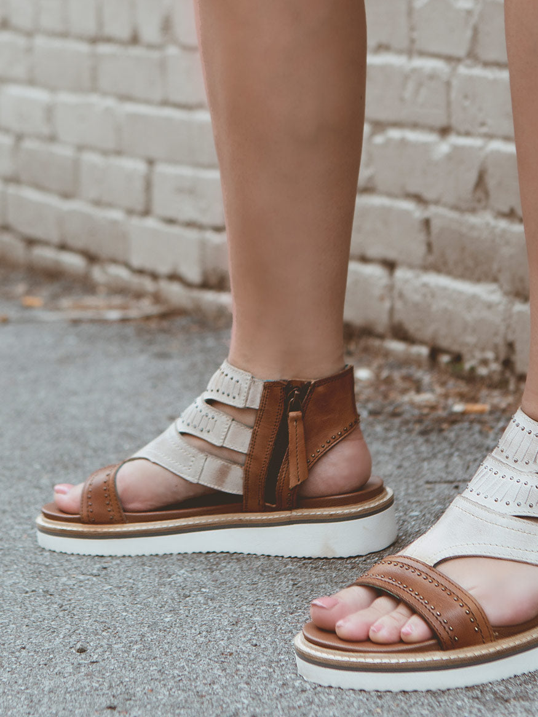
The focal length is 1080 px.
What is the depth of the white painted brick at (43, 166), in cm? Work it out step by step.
Edge pixels: (17, 166), (77, 166)
Real span ≈ 16.6 cm
Span in the image = 77 - 17 = 60 px
Distance = focal length * real span / span in the image = 1080 * 16.6 / 60 = 298.8 cm
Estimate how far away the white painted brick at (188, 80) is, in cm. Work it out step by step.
Edge pixels: (185, 50), (185, 106)
Real span ≈ 13.0 cm
Span in the image = 106 - 50 = 56 px
Distance = focal length * real span / span in the image = 1080 * 13.0 / 56 = 250.7 cm
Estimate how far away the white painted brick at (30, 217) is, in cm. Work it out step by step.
Edge pixels: (9, 184), (58, 243)
Real span ≈ 21.8 cm
Span in the image = sqrt((58 - 9)^2 + (243 - 184)^2) = 77 px
Distance = focal length * real span / span in the image = 1080 * 21.8 / 77 = 305.8 cm
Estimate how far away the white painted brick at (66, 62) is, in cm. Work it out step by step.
Edge pixels: (32, 62), (93, 63)
Real span ≈ 16.2 cm
Span in the image = sqrt((93 - 32)^2 + (63 - 62)^2) = 61 px
Distance = focal length * real span / span in the image = 1080 * 16.2 / 61 = 286.8 cm
